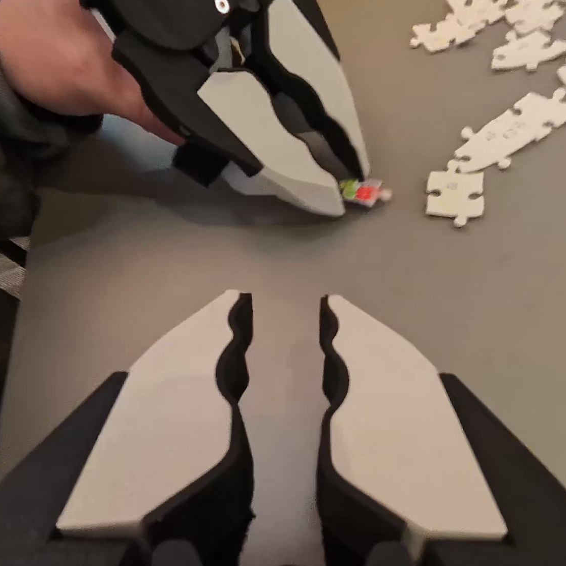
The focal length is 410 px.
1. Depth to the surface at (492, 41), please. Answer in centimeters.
The surface at (492, 41) sits about 27.4 centimeters away.
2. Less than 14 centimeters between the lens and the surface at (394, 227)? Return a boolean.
false
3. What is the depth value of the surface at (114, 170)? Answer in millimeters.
Somewhere near 307 millimeters.
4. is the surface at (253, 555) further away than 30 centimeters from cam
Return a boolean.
false
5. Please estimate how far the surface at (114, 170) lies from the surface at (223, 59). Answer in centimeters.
Roughly 13.3 centimeters in a straight line.
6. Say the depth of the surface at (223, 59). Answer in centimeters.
21.5 centimeters from the camera.
